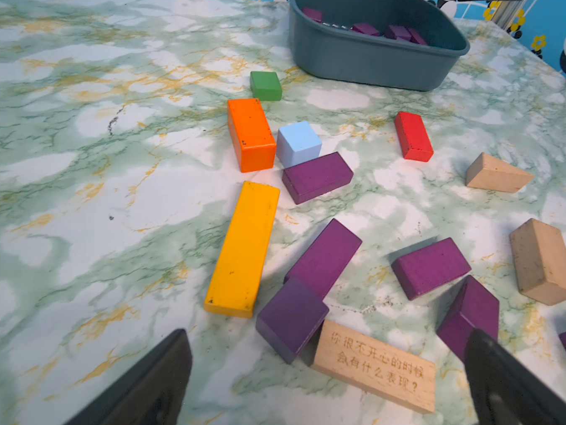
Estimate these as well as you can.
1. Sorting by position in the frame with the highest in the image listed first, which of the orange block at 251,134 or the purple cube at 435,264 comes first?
the orange block
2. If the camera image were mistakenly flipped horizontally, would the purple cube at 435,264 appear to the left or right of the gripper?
left
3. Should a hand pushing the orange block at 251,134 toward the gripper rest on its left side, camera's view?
yes
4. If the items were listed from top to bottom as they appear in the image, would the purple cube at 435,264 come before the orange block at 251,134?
no
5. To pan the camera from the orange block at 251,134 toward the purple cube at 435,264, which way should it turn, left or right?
right
